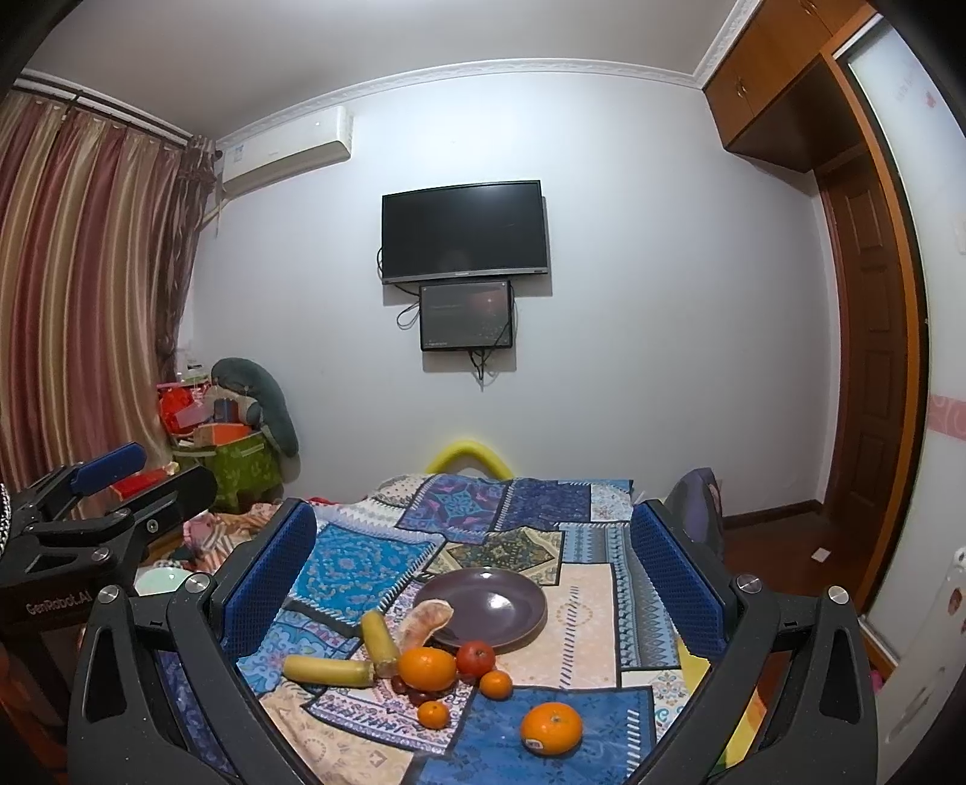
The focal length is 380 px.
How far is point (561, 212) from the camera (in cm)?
149.2
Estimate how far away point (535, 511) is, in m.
0.79
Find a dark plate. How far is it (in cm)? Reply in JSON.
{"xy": [498, 606], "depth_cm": 50.1}
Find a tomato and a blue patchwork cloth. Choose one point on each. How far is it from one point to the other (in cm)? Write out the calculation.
Tomato: at (474, 658), depth ≈ 35.5 cm
Blue patchwork cloth: at (454, 505), depth ≈ 86.0 cm
Offset across the image ≈ 6.5 cm
Depth offset = 86.0 - 35.5 = 50.5 cm
Distance = √(offset across the image² + depth offset²) = √(6.5² + 50.5²) = 50.9 cm
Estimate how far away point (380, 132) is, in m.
1.53
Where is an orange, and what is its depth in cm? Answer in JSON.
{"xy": [427, 669], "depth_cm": 33.1}
